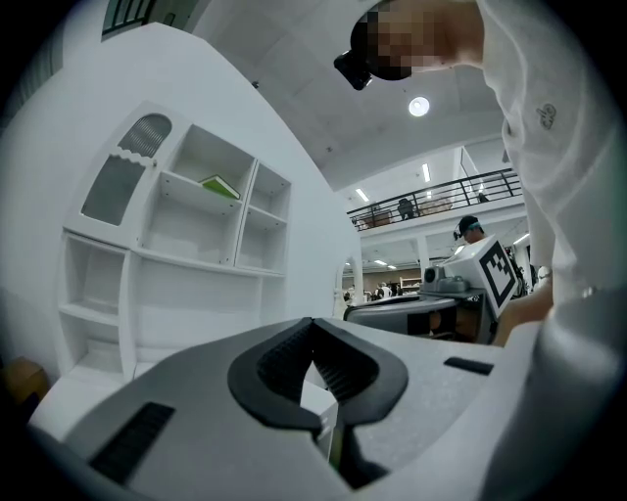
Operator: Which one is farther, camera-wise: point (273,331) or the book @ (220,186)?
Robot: Farther: the book @ (220,186)
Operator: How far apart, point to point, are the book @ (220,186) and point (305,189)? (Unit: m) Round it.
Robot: Just about 1.0 m.
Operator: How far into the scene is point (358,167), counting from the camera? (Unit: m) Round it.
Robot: It's roughly 4.4 m from the lens.
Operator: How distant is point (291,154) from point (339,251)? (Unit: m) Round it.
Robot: Just about 1.2 m.
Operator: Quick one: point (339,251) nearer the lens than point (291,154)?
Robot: No
